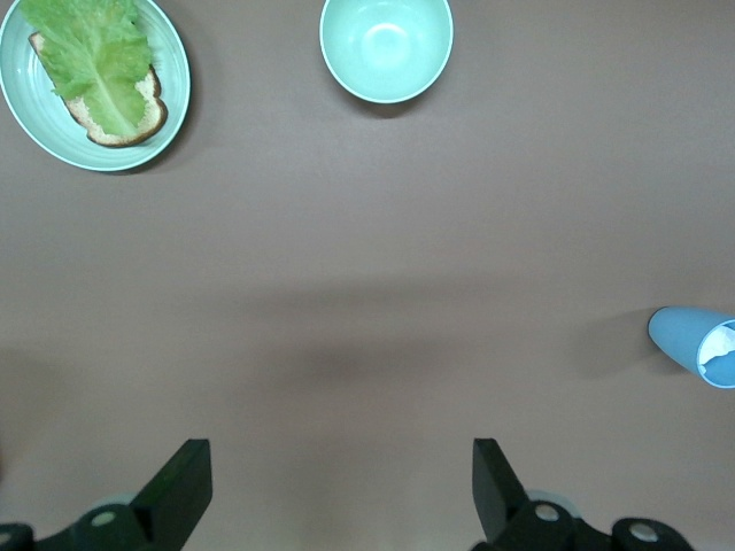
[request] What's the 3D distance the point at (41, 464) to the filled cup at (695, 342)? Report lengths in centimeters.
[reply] 81.4cm
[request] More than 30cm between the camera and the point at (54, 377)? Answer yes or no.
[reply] yes
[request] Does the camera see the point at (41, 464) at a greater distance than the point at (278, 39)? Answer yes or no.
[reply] yes
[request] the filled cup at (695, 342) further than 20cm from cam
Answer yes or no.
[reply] yes
